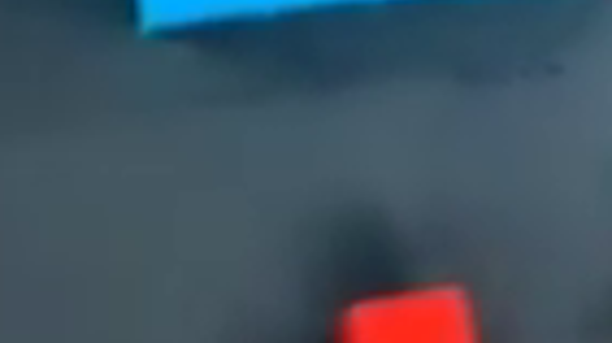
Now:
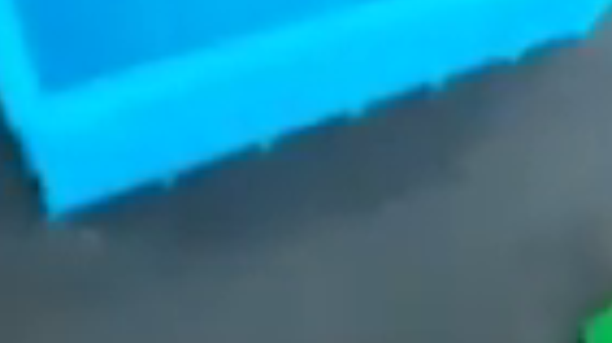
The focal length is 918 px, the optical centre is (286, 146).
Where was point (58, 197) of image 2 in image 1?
[153, 8]
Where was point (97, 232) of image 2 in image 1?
[190, 49]
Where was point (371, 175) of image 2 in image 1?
[473, 53]
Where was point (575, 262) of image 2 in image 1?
out of view
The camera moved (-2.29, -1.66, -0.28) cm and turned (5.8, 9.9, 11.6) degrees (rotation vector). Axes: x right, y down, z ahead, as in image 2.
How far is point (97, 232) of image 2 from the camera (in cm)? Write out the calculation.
In image 1: (190, 49)
Lens distortion: small
Without the rotation = (190, 49) rotated by (-5.8, -9.9, -11.6) degrees = (18, 178)
Disparity in x = 18 - 97 = -79 px
Pixels from centre = 18 - 286 = -268 px
Depth = (focal length * move right - pixels from centre * move ahead) / disparity = (918 * (-2.29) - (-268) * (-0.28)) / (-79) = (-2102.22 - 75.04) / (-79) = -2177.26 / (-79) = 27.6 cm
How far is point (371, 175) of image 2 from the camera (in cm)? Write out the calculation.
In image 1: (473, 53)
Lens distortion: small
Without the rotation = (473, 53) rotated by (-5.8, -9.9, -11.6) degrees = (300, 128)
Disparity in x = 300 - 371 = -71 px
Pixels from centre = 300 - 286 = 14 px
Depth = (focal length * move right - pixels from centre * move ahead) / disparity = (918 * (-2.29) - 14 * (-0.28)) / (-71) = (-2102.22 - (-3.92)) / (-71) = -2098.3 / (-71) = 29.6 cm
